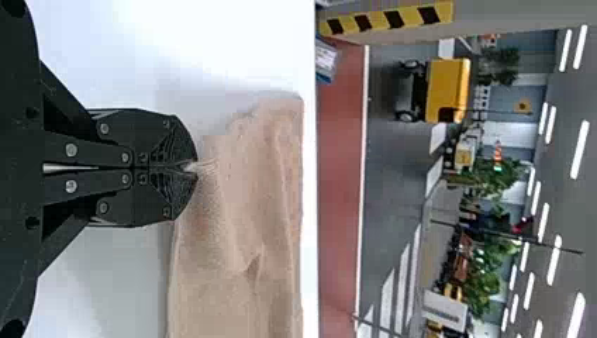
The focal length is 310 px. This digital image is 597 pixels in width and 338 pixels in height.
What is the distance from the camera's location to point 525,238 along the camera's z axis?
17.925 ft

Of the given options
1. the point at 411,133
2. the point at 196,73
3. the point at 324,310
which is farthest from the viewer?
the point at 411,133

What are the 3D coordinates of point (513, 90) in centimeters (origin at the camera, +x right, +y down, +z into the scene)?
(877.5, -314.6, 1234.8)

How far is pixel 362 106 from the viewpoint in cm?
287.2

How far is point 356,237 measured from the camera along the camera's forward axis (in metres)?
3.212

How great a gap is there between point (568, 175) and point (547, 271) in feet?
8.370

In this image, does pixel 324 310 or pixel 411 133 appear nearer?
pixel 324 310

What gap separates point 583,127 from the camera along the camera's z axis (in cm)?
639.9

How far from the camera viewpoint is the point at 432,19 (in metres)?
1.643

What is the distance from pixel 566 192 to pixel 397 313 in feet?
16.960

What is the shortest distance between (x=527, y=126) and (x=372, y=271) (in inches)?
491.29

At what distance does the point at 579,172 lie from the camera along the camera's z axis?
250.47 inches

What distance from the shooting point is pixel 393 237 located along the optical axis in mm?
4567

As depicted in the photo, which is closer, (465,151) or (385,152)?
(385,152)

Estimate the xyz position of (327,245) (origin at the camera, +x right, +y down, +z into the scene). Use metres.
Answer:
(0.244, 0.664, 2.594)

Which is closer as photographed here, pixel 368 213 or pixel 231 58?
pixel 231 58

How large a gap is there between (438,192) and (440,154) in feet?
3.069

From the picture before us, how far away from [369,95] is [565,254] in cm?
663.6

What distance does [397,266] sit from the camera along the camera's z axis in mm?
5054

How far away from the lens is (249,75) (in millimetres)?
406

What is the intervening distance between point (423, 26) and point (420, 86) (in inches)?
85.65

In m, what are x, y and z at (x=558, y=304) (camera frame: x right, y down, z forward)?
(5.466, 2.891, 6.363)

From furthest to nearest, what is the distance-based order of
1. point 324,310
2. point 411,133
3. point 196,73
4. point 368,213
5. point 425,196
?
1. point 425,196
2. point 411,133
3. point 368,213
4. point 324,310
5. point 196,73
